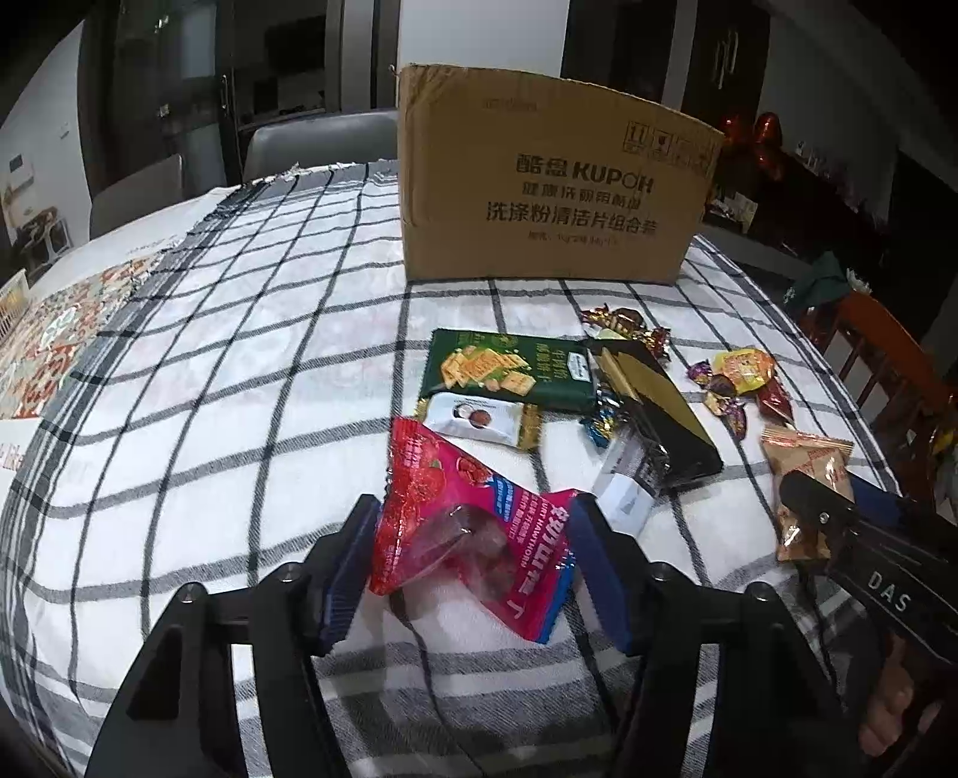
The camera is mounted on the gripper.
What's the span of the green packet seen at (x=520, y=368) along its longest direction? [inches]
3.3 in.
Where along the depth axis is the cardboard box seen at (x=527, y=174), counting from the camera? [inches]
7.6 in.
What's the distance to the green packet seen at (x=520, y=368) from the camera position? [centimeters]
17.8 cm.
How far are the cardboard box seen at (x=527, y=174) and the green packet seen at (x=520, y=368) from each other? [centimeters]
12.7 cm.
